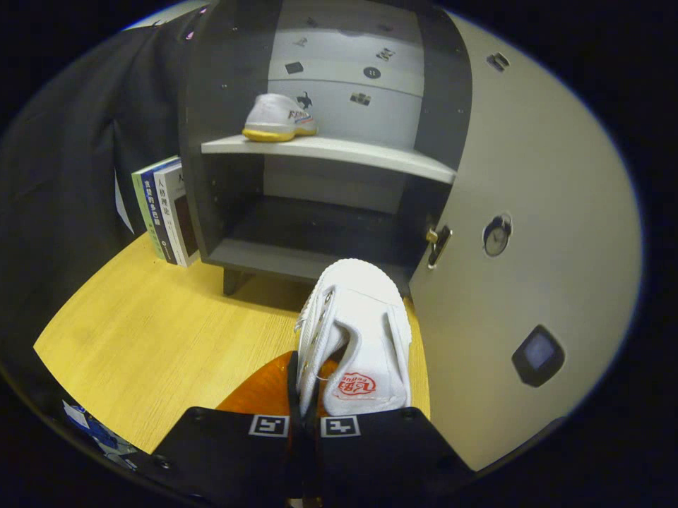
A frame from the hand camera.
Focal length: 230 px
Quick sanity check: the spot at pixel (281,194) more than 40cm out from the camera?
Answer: yep
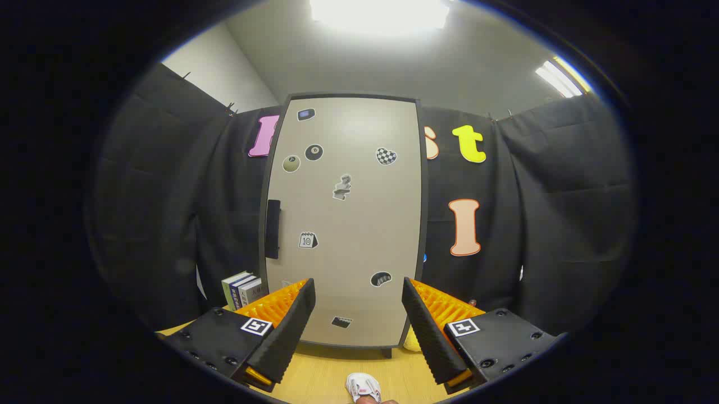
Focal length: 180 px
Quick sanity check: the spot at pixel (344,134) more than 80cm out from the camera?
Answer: nope
